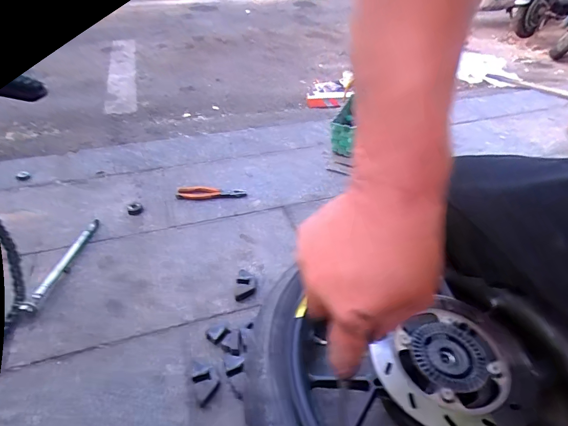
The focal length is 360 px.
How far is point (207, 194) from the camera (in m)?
1.030
